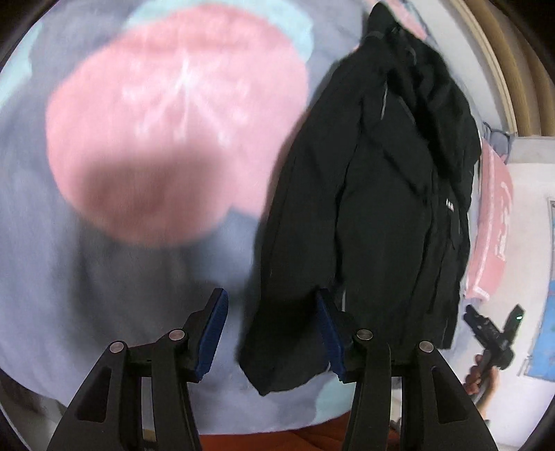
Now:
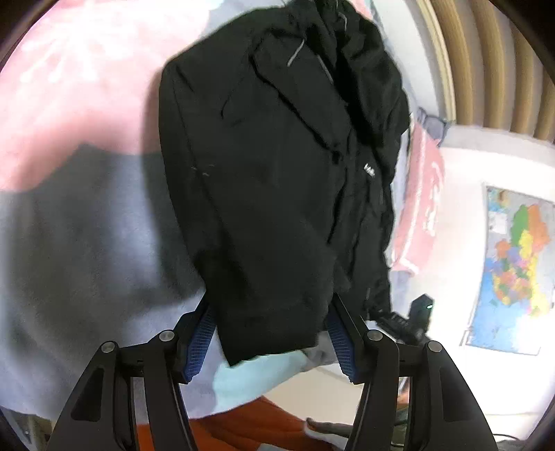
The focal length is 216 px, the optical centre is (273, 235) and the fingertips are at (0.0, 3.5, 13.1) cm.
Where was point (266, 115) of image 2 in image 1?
[377, 176]
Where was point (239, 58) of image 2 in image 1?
[354, 126]
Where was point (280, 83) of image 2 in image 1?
[382, 140]
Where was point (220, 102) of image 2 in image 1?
[342, 174]
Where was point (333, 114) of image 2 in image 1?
[420, 157]
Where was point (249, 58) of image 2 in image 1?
[360, 123]
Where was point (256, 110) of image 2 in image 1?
[369, 173]
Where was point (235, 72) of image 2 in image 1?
[353, 141]
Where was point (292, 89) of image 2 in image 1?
[390, 143]
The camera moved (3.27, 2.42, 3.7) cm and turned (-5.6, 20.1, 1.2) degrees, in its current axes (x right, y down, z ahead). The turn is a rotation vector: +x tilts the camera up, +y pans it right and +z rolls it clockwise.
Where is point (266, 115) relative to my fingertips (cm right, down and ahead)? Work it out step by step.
Match in image 1: (377, 176)
Lens distortion: too large to triangulate
Depth ~ 15.3 cm
Right of the camera ~ -0.5 cm
Down from the camera ~ -9.6 cm
From the fingertips = (right, down, depth) - fingertips = (-0.5, -9.6, 15.3) - (0.0, 3.5, 13.1) = (-0.5, -13.1, 2.2) cm
Between the fingers? no
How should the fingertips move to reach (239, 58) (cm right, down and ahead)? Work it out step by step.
Match in image 1: (354, 126)
Lens distortion: too large to triangulate
Depth ~ 11.9 cm
Right of the camera ~ -2.6 cm
Down from the camera ~ -13.3 cm
From the fingertips = (right, down, depth) - fingertips = (-2.6, -13.3, 11.9) - (0.0, 3.5, 13.1) = (-2.6, -16.8, -1.2) cm
Between the fingers? no
